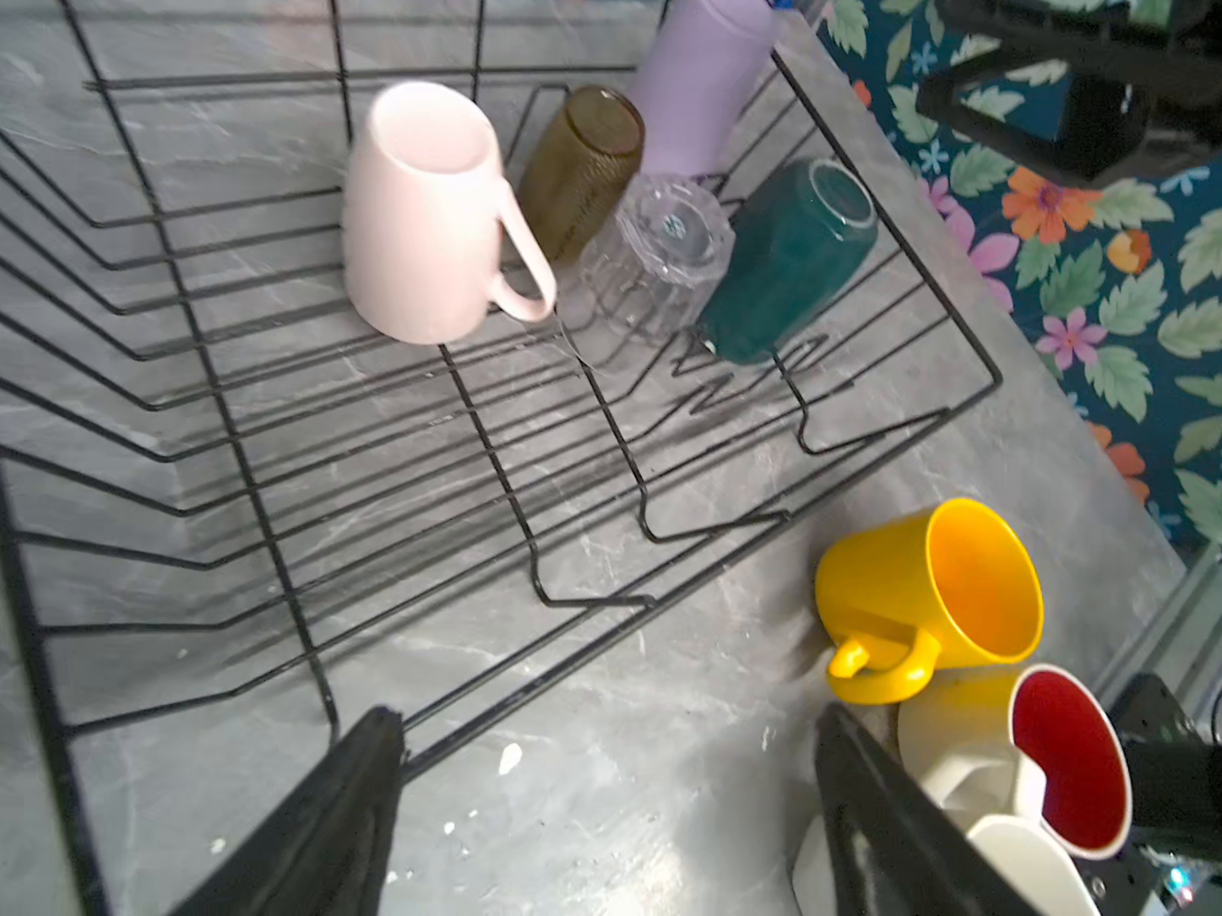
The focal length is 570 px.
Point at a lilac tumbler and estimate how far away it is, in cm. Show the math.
Position in the image: (709, 48)
Endpoints: (646, 55), (745, 100)
Span in pixels = sqrt((745 - 646)**2 + (100 - 55)**2) = 109 px
Actual span ~ 6.6 cm
Distance from the camera = focal length * actual span / span in pixels = 570 * 6.6 / 109 = 34.5 cm
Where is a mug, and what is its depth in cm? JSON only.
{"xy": [428, 192], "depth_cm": 23.6}
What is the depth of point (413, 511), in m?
0.30
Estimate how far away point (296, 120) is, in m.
0.37
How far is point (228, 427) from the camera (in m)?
0.29
